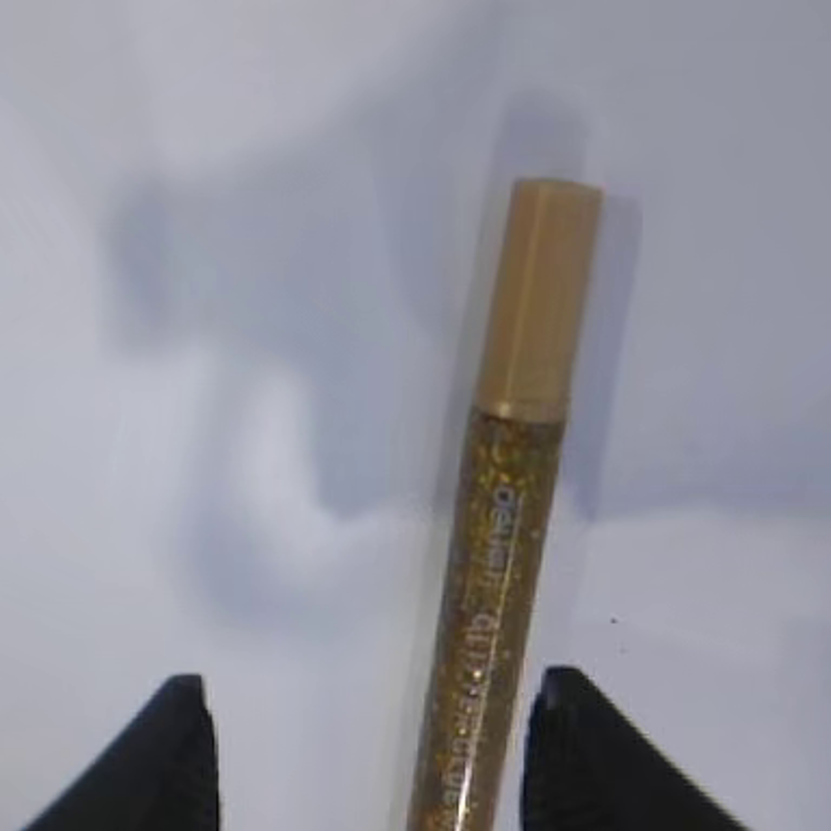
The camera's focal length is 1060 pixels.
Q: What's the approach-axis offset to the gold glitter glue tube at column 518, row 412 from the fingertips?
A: 4.1 centimetres
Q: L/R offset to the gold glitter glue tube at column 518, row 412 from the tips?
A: right by 2.3 centimetres
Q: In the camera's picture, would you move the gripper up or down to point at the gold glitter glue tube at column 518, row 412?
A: up
